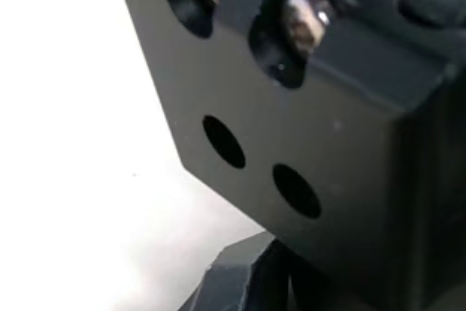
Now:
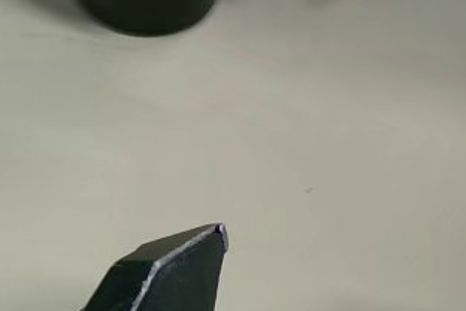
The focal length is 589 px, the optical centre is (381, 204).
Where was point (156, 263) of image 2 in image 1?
on the gripper
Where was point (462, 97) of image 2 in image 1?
out of view
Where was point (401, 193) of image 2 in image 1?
out of view
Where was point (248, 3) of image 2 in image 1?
out of view
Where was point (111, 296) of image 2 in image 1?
on the gripper
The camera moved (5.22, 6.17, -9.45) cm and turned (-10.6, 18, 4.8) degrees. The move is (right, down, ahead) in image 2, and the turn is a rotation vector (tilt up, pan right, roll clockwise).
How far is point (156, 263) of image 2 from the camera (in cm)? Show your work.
Match in image 1: it moves with the camera, so can't triangulate
Depth ≈ 7.4 cm
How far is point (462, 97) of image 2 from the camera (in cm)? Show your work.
Match in image 1: out of view, so can't triangulate
Depth ≈ 20.1 cm
